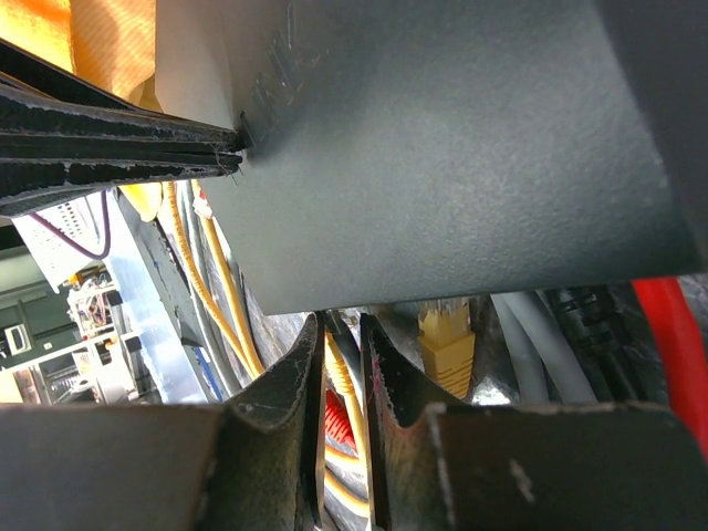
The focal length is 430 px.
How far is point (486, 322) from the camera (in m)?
0.11
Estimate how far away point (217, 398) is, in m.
0.41
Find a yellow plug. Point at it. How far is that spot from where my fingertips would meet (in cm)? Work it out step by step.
Where the fingertips would meet: pixel (346, 327), depth ≈ 14.9 cm
Yellow plug: pixel (446, 340), depth ≈ 11.4 cm
Ahead = object depth - fingertip depth = 11.4 - 14.9 = -3.5 cm
Right of the fingertips ≈ 2.7 cm
Down from the fingertips ≈ -0.1 cm
Straight-line distance = √(ahead² + right² + down²) = √((-3.5)² + 2.7² + (-0.1)²) = 4.4 cm
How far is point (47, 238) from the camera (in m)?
0.71
